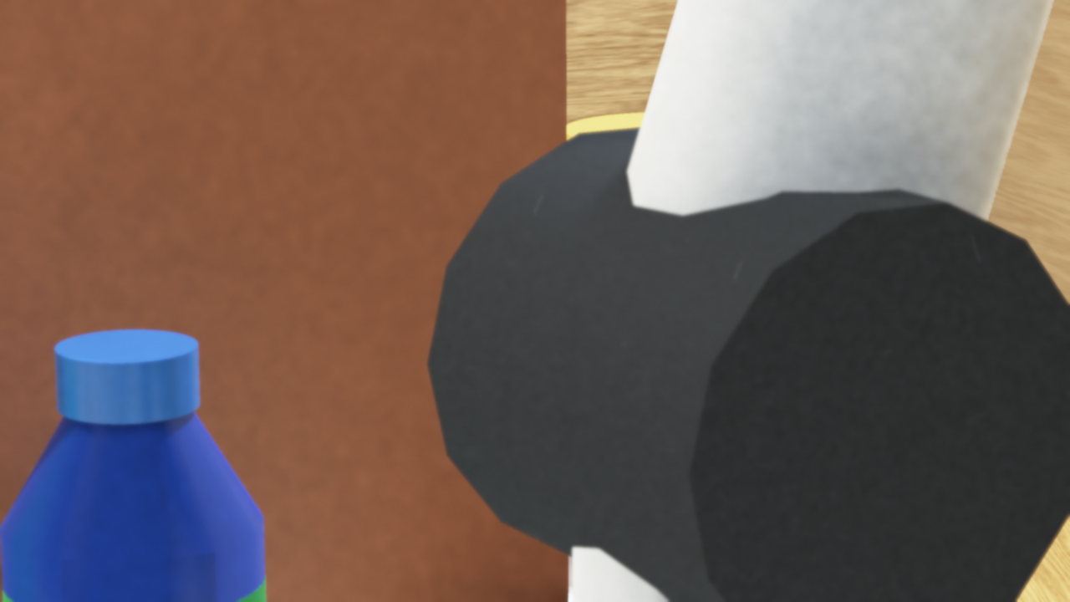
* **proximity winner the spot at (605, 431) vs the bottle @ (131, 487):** the spot at (605, 431)
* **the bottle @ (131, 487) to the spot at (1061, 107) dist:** 432.1 centimeters
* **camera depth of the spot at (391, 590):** 84.3 centimeters
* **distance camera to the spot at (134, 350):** 71.6 centimeters
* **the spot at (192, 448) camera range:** 71.5 centimeters
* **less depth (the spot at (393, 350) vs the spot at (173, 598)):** the spot at (173, 598)
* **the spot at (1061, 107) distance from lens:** 493.2 centimeters
